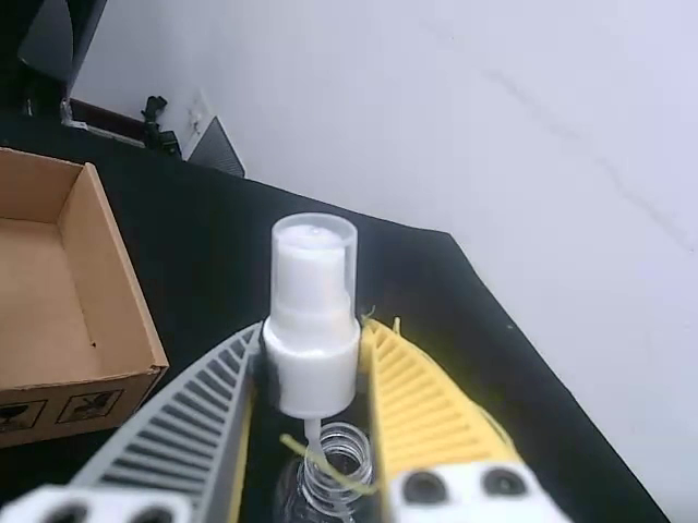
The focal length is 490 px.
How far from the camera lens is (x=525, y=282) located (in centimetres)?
72.4

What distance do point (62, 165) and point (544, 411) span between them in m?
0.522

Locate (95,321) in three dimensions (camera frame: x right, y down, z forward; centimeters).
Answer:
(-13.9, 3.8, 28.6)

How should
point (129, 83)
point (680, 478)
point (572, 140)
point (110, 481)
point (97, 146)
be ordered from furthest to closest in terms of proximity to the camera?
point (129, 83), point (572, 140), point (680, 478), point (97, 146), point (110, 481)

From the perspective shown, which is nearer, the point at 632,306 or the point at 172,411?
the point at 172,411

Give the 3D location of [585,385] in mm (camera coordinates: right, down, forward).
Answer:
(328, 172, 661)

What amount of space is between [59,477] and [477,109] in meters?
0.746

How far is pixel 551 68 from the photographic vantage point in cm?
71.6

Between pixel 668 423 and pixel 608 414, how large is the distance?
6.6 centimetres

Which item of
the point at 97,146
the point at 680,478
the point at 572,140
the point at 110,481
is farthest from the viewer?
the point at 572,140

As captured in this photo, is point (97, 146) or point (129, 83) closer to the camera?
point (97, 146)

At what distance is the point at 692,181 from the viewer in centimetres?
59.7

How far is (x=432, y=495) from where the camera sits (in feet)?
0.268

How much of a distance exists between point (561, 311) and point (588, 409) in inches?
5.17

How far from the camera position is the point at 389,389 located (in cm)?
11.1

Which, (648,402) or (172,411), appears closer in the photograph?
(172,411)

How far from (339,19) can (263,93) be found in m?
0.272

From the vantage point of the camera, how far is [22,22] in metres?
0.494

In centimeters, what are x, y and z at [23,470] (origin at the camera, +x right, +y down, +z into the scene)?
(-14.0, 9.6, 22.0)

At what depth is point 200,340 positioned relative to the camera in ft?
1.111

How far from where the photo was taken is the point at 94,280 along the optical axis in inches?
11.43

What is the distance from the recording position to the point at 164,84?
154.1 cm

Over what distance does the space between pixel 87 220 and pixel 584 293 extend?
2.004 feet
